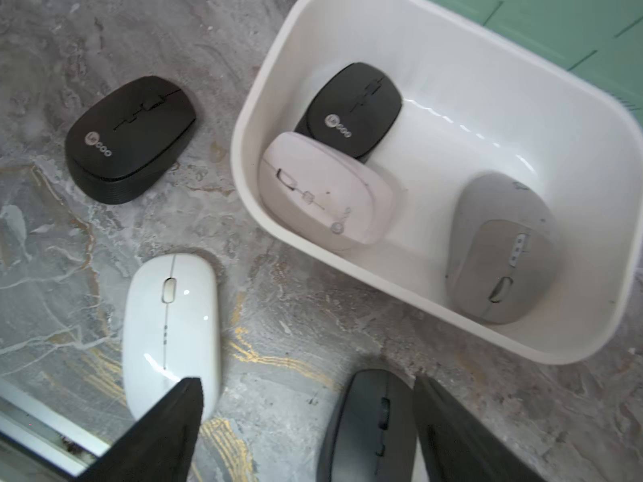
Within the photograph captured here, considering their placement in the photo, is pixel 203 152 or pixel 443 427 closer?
pixel 443 427

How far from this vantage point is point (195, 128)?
21.4cm

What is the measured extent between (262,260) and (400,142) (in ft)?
0.487

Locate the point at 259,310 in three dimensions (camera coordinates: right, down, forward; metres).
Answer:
(-0.048, 0.050, 0.205)

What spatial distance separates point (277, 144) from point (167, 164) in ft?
0.295

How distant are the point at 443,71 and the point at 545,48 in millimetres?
94

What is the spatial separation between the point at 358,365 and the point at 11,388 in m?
0.246

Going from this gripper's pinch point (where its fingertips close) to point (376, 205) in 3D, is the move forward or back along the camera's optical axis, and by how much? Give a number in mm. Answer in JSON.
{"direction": "forward", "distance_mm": 85}

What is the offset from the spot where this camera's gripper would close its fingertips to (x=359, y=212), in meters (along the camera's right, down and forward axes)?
(0.024, -0.067, 0.082)

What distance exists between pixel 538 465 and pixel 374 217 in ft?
0.739

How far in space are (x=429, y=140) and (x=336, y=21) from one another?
0.376 feet

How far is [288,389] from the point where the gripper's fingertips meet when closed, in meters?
0.122

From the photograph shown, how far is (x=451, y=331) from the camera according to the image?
0.729 feet

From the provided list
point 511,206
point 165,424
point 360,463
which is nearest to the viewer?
point 165,424

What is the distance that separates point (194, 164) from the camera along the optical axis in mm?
211

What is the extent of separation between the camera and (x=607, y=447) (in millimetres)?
228

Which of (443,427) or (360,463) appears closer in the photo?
(443,427)

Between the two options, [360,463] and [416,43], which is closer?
[360,463]

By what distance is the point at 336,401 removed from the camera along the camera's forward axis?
0.673 feet

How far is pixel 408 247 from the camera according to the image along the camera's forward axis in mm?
225

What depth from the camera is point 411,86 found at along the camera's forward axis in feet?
0.758

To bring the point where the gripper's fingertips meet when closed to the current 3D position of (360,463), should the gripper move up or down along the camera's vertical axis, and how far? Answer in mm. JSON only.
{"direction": "down", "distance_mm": 84}

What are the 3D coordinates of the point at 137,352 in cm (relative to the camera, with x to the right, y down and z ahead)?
(-11.6, 6.5, 16.5)

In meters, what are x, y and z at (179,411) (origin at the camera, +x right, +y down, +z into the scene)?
(-0.041, 0.045, 0.076)

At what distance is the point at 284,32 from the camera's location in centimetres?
15.7

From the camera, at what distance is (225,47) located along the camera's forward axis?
0.225 metres

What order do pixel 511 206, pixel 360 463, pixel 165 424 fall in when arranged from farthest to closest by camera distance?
pixel 511 206
pixel 360 463
pixel 165 424
